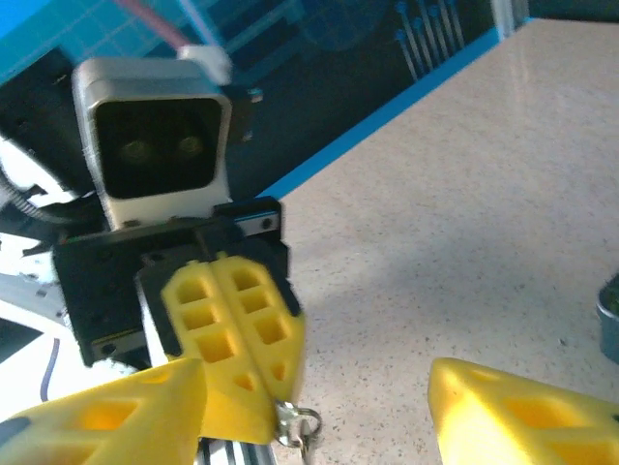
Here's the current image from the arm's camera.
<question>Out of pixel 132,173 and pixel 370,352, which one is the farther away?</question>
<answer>pixel 370,352</answer>
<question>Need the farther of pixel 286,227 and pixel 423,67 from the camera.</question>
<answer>pixel 423,67</answer>
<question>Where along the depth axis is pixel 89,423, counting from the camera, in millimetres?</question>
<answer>70</answer>
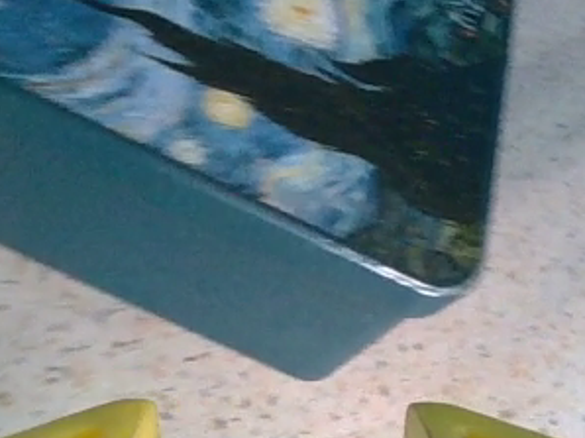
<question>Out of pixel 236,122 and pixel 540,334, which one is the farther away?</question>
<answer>pixel 540,334</answer>
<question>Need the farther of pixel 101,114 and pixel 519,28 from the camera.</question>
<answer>pixel 519,28</answer>
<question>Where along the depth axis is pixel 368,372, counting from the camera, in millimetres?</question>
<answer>239</answer>
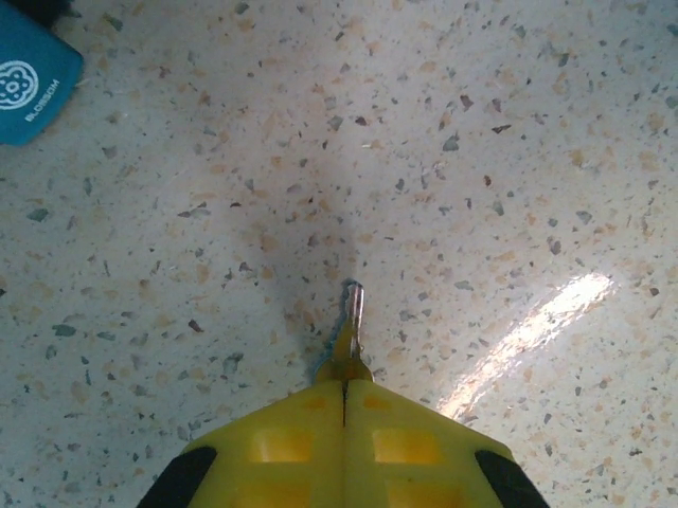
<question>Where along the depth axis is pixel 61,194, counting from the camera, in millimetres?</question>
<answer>90</answer>
